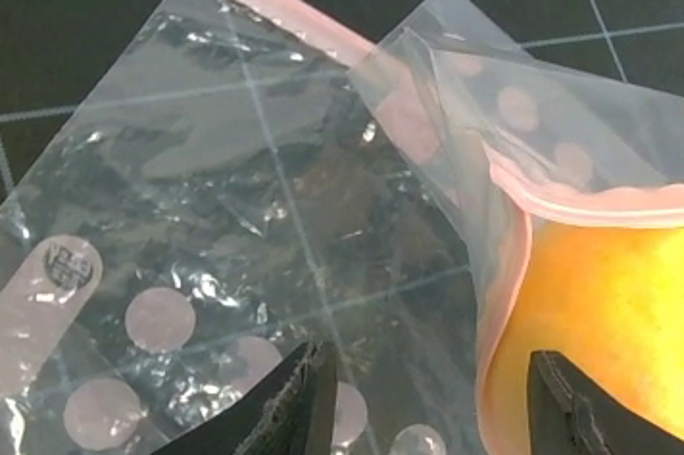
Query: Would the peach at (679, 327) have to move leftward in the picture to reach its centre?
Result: yes
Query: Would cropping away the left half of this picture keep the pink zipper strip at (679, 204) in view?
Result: yes
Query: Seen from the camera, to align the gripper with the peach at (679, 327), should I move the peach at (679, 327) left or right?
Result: left
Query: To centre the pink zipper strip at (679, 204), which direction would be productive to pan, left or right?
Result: right
